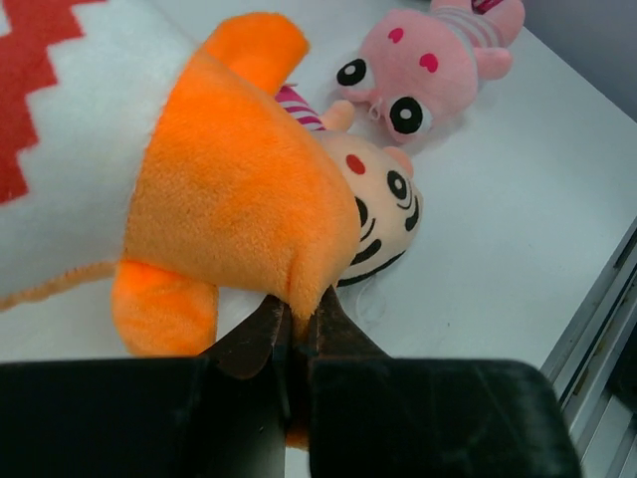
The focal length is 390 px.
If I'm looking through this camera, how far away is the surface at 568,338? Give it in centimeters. 33.3 cm
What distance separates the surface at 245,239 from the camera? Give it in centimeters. 10.7 cm
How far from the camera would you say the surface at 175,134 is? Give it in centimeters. 10.2 cm
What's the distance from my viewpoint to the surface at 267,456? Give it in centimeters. 7.1 cm
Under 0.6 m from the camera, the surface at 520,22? yes
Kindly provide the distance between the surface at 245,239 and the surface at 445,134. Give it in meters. 0.343 m
